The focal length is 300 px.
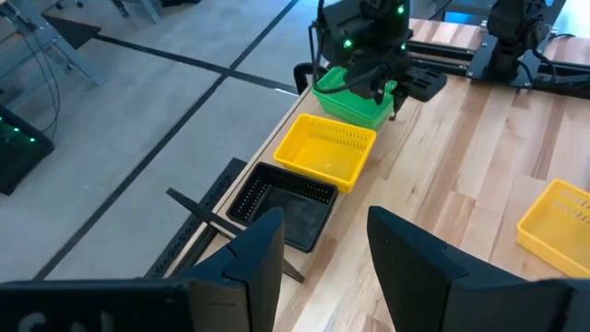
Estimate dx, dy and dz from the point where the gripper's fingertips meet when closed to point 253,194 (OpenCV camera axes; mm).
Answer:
(-89, 26, 426)

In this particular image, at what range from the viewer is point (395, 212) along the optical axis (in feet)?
1.785

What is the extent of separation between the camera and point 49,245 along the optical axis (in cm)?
181.5

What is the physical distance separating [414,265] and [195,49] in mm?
3006

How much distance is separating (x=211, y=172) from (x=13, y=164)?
1.569 m

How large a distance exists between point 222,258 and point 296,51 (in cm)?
247.4

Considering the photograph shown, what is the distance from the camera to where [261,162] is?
52.8 cm

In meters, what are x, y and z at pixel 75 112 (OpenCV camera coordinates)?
(-1.926, -0.482, 2.553)

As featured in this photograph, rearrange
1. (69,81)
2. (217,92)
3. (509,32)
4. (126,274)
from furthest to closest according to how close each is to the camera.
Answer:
(69,81)
(217,92)
(126,274)
(509,32)

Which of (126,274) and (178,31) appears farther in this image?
(178,31)

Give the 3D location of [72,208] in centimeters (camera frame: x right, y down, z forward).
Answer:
(-148.4, 26.3, 194.2)

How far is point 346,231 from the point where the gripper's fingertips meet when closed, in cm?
45.4

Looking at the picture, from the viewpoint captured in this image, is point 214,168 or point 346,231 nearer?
point 346,231

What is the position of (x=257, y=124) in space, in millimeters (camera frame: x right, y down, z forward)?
(-268, -291, 1986)

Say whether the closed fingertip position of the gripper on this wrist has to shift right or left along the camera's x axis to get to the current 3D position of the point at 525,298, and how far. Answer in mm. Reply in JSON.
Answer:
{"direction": "right", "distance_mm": 21}

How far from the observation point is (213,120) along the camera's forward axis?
2110mm

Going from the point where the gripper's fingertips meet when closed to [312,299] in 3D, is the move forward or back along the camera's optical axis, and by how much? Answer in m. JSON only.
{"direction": "forward", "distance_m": 0.385}

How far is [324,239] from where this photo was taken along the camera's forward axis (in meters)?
0.546

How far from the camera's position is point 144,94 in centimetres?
247.6

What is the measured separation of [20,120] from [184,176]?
4.502ft

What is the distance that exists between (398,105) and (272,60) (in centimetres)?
202.0

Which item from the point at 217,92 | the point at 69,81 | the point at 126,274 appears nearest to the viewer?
the point at 126,274

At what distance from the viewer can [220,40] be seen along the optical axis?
2.690 m

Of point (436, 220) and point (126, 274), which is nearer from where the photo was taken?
point (436, 220)

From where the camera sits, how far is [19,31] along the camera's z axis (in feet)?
7.454

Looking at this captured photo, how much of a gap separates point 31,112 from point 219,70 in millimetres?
1810

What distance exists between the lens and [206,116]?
214.6cm
